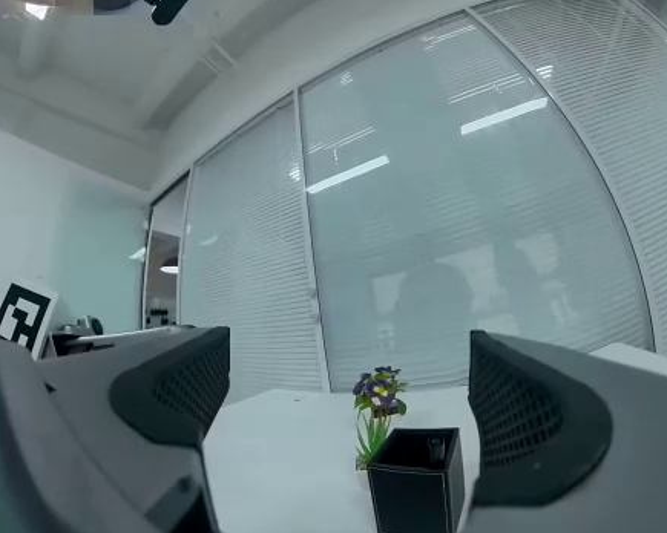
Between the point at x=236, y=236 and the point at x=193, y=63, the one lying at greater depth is the point at x=193, y=63.
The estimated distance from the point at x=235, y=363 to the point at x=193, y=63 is 247.7 centimetres.
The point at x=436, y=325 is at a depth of 68.2 centimetres.
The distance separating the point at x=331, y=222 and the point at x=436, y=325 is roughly 52.7 centimetres.
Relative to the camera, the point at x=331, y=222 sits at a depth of 89.8 centimetres.
